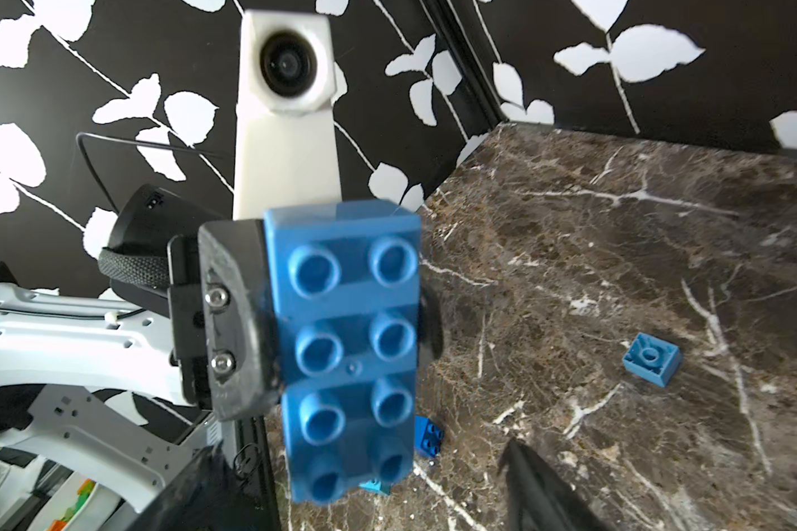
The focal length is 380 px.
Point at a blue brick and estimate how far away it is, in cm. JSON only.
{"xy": [341, 249], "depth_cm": 7.5}
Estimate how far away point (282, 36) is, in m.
0.14
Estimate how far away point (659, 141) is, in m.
0.51
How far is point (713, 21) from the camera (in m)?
0.40
